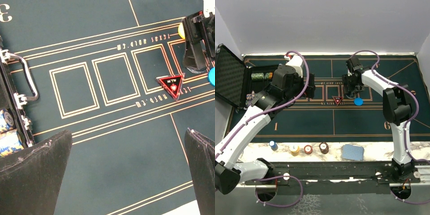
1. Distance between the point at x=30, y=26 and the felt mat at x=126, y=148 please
approx. 0.337 m
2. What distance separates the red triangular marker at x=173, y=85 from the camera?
approx. 0.419 m
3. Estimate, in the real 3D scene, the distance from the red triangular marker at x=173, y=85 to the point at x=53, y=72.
approx. 0.261 m
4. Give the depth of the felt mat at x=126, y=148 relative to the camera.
approx. 0.399 m
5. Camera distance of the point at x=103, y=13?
approx. 0.465 m
